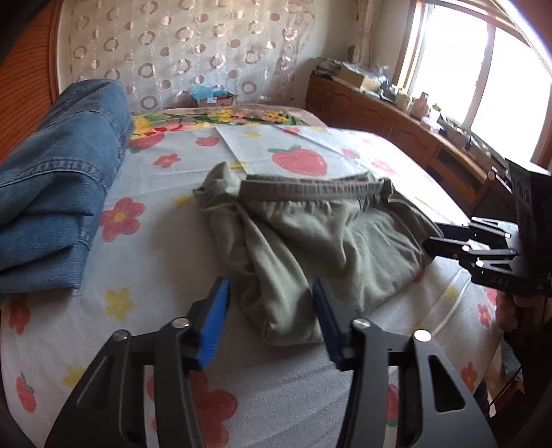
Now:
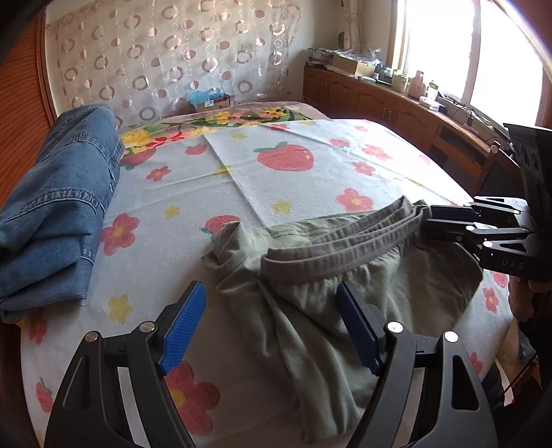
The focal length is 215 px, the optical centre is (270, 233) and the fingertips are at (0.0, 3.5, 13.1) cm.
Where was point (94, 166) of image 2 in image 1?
[104, 140]
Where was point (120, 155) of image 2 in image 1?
[130, 135]
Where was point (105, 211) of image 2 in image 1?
[106, 192]
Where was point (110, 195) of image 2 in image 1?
[113, 176]
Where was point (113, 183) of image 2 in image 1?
[117, 164]
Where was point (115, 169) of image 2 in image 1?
[122, 149]
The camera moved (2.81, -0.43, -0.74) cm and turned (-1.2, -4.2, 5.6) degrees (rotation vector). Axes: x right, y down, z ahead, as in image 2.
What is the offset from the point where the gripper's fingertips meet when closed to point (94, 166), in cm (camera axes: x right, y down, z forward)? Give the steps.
Same point in image 1: (104, 140)
Lens distortion: too large to triangulate
Estimated depth ~ 13.6 cm
Right of the camera ~ -15.8 cm
Down from the camera ~ -6.0 cm
Offset = (right, down, depth) - fingertips = (-15.8, -6.0, 13.6) - (0.0, 3.5, 13.1) = (-15.8, -9.5, 0.5) cm
If I closed now, would that point be between the fingertips? no
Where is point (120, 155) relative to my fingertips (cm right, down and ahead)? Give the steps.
Same point in image 1: (130, 135)
Lens distortion: too large to triangulate
Estimated depth ~ 19.6 cm
Right of the camera ~ -17.8 cm
Down from the camera ~ -9.2 cm
Offset = (right, down, depth) - fingertips = (-17.8, -9.2, 19.6) - (0.0, 3.5, 13.1) = (-17.8, -12.7, 6.5) cm
If I closed now, would that point be between the fingertips? no
